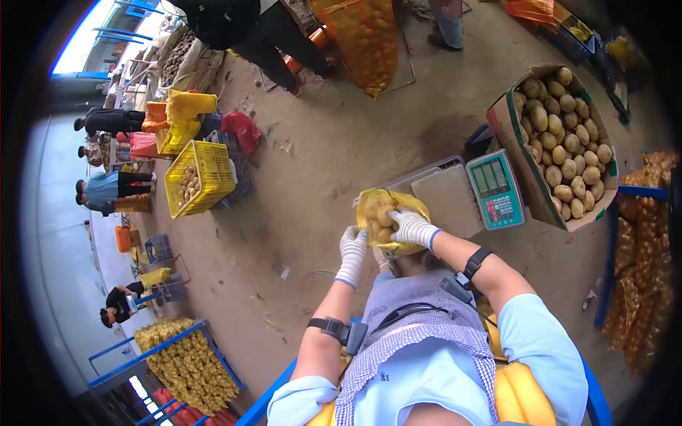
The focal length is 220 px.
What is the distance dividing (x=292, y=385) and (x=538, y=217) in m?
0.79

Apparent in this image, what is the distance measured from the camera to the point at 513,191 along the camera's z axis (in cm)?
47.9

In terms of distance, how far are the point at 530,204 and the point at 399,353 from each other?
2.076 feet

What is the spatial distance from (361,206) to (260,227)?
1.15 m

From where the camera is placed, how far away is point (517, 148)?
1.436 feet

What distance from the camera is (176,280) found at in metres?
2.10

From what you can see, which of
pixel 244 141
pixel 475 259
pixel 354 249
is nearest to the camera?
pixel 475 259

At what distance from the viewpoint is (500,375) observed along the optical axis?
15.6cm

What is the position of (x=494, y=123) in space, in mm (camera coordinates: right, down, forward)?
(453, -304, 547)

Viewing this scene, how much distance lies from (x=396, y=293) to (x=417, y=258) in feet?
1.85

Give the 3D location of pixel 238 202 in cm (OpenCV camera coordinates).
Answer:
(-86.3, -11.7, 147.5)

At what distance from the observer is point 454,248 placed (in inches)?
15.16

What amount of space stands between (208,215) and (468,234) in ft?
6.63

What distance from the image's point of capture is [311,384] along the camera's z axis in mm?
215

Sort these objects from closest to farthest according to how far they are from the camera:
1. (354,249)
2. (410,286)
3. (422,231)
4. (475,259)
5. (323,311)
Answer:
(475,259), (323,311), (422,231), (354,249), (410,286)

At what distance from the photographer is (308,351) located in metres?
0.32

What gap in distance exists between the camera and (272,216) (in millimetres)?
1422

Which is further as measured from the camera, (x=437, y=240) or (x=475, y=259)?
(x=437, y=240)

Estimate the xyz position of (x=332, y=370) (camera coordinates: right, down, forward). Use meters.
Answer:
(-0.034, 0.248, 0.292)

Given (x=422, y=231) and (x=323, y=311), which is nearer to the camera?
(x=323, y=311)

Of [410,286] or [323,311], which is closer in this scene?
[323,311]

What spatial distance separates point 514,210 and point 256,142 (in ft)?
5.12

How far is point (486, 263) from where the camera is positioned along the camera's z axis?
1.061ft
